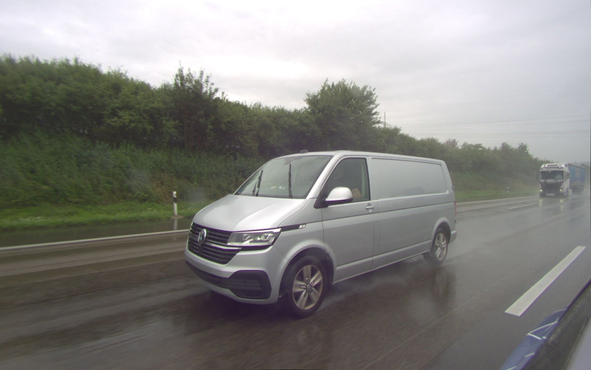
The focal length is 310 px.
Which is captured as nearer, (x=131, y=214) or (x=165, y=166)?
(x=131, y=214)

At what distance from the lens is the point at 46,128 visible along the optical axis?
15801 mm

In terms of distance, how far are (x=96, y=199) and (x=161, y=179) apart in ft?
11.0

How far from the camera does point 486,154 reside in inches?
2002

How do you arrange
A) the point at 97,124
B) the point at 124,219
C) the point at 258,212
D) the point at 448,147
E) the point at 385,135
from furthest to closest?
the point at 448,147, the point at 385,135, the point at 97,124, the point at 124,219, the point at 258,212

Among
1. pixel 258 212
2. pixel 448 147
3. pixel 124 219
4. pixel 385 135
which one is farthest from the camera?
pixel 448 147

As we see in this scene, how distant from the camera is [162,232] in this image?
8773 millimetres

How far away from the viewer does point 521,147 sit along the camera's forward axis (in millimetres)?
71498

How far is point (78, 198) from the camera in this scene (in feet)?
43.7

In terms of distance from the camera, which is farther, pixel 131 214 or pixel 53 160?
pixel 53 160

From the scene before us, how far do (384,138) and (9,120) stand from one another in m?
30.3

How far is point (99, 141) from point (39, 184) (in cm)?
385

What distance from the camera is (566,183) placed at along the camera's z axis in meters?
34.3

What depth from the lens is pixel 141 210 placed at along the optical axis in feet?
45.6

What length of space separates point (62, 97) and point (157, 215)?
29.3 feet

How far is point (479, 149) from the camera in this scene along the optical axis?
2031 inches

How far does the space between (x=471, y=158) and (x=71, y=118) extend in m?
52.9

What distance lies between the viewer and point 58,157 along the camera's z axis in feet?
47.8

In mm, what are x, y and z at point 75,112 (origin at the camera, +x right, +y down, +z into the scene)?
(-11694, -3600, 16545)

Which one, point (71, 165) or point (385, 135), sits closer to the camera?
point (71, 165)

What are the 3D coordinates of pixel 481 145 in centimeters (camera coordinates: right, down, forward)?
(3213, -591, 5156)

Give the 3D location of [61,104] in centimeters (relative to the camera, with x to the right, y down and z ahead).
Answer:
(-1216, -393, 1615)

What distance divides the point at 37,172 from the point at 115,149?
11.0 feet
